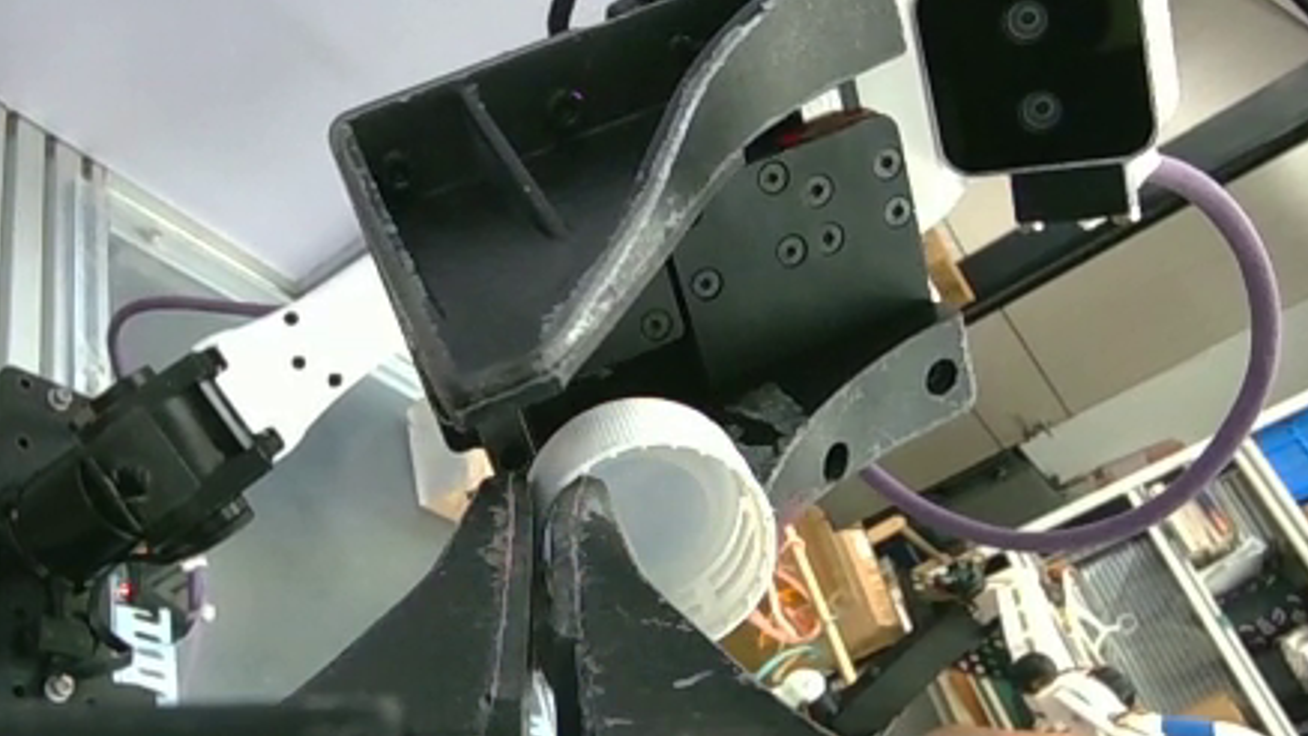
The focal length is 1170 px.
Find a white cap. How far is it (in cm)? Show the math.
Position in the image: (689, 501)
Edges: (569, 422), (770, 573)
Size in the image = sqrt((770 - 569)**2 + (573 - 422)**2) = 251 px
Real size ~ 3.3 cm
Distance = focal length * real size / size in the image = 1170 * 3.3 / 251 = 15.4 cm
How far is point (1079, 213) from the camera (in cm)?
23.8
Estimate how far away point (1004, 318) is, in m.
4.229
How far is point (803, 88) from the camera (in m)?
0.196
